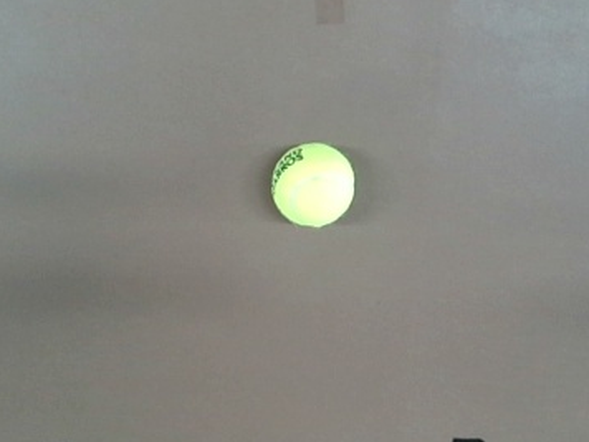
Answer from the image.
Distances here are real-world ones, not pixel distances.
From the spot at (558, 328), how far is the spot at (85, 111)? 0.467 m.
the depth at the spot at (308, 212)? 0.510 m.
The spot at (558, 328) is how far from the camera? 0.588 m.
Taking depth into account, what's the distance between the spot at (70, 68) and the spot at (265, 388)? 0.335 m.
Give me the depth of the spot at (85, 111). 0.553 m.
